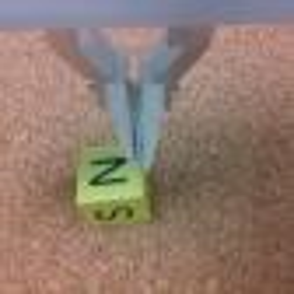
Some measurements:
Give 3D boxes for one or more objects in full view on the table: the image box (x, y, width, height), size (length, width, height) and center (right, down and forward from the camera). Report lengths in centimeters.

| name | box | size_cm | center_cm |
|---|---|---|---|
| yellow letter cube | [77, 147, 73, 81] | [3.6, 3.4, 3.5] | [-1.7, 2.3, 21.0] |

